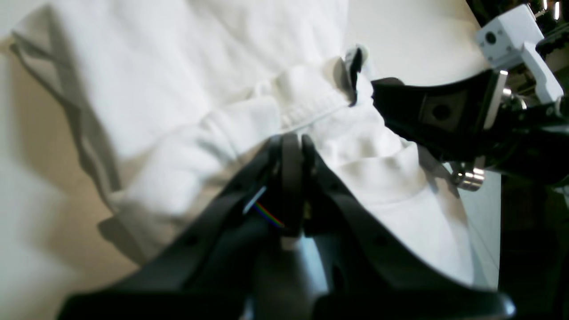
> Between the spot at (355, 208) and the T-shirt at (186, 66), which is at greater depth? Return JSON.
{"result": "T-shirt at (186, 66)"}
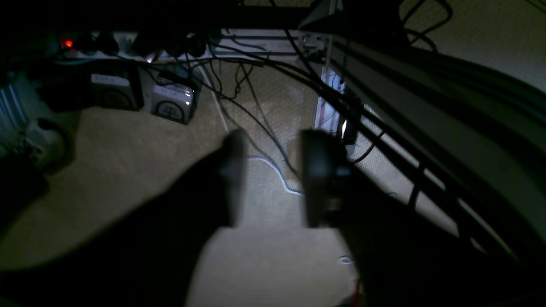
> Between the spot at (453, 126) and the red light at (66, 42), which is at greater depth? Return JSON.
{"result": "red light at (66, 42)"}
